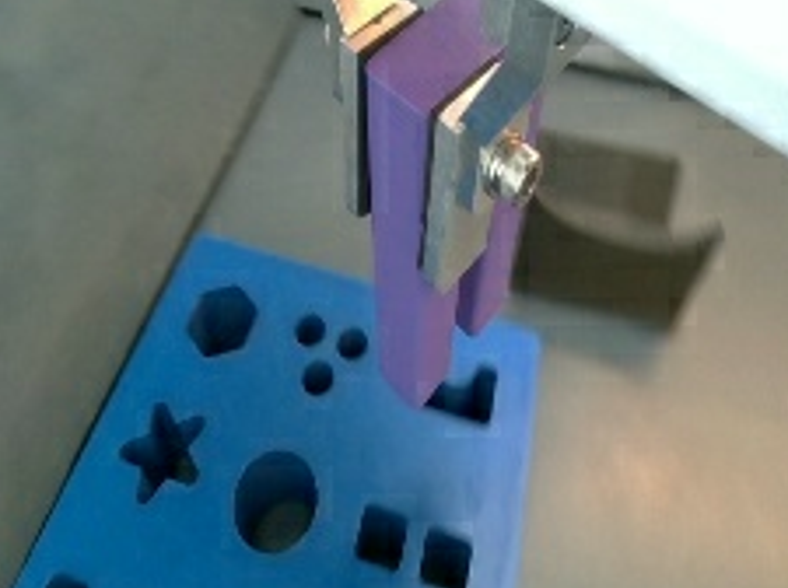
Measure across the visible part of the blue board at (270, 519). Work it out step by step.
Actual span ≈ 23.5 cm
Endpoints: (59, 497), (519, 545)
Apparent span = √((519 − 59)² + (545 − 497)²) = 462 px
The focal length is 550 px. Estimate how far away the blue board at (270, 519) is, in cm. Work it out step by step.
Depth = focal length × actual span ÷ apparent span = 550 × 23.5 ÷ 462 = 28.0 cm
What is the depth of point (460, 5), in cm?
14.0
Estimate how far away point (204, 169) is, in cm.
45.6
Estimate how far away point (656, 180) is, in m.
0.425
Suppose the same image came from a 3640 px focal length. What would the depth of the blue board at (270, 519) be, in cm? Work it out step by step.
Depth = focal length × actual span ÷ apparent span = 3640 × 23.5 ÷ 462 = 185.2 cm
